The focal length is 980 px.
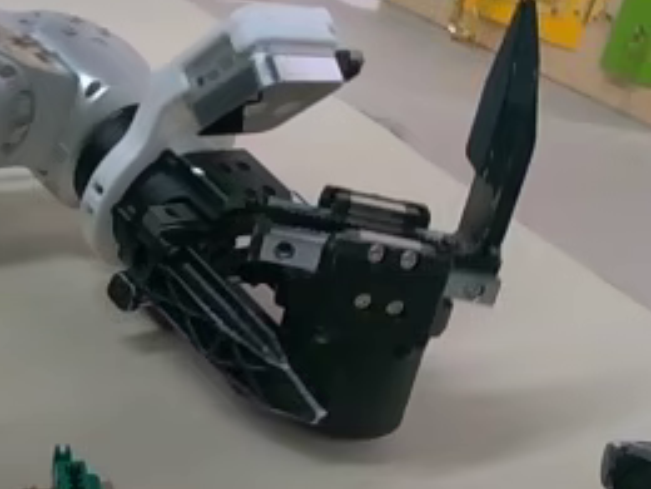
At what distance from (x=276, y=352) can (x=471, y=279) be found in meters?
0.064

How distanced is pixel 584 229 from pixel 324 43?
260mm

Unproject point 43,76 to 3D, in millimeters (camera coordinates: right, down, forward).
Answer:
(-102, -60, 356)

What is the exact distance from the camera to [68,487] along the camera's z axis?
25.6cm

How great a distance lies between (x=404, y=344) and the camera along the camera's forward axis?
0.307 m

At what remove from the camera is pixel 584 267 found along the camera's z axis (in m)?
0.501

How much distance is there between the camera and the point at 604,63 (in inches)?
30.52

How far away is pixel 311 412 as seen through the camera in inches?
12.13

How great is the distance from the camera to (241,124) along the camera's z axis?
346 mm

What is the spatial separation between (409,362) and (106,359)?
4.05 inches

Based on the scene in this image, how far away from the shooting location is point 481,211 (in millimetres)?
291

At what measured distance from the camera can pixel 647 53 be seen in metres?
0.754

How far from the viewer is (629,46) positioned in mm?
761

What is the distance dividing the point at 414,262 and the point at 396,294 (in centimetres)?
1.1

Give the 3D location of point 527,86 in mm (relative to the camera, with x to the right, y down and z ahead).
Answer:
(54, -41, 277)

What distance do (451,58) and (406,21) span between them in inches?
3.51

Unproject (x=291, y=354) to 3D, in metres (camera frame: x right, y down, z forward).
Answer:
(-0.011, 0.035, 0.311)

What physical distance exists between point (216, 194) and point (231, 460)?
0.292ft
